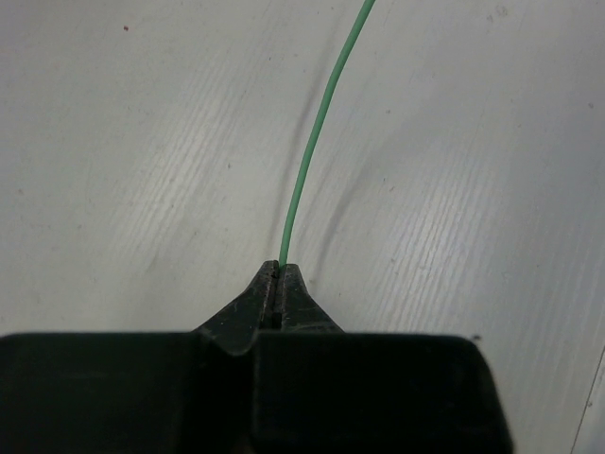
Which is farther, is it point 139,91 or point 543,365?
point 139,91

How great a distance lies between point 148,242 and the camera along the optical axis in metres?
0.185

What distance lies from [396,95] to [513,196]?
0.255 feet

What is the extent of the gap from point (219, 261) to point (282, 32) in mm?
129

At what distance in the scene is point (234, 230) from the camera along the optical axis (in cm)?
18.4

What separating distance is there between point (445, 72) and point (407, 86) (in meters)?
0.022

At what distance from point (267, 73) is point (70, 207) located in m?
0.124

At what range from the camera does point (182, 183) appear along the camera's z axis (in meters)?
0.190

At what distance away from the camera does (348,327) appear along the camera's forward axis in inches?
6.86

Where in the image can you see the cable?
[307,160]

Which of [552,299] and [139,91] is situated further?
[139,91]

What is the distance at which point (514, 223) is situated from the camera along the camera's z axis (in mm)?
179

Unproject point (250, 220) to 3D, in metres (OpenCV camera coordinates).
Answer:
(-0.022, -0.005, 0.185)

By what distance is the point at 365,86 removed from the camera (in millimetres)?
195

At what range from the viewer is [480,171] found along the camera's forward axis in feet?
0.605

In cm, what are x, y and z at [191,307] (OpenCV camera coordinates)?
(-5.0, 3.7, 17.9)

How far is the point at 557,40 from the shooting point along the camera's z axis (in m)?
0.195
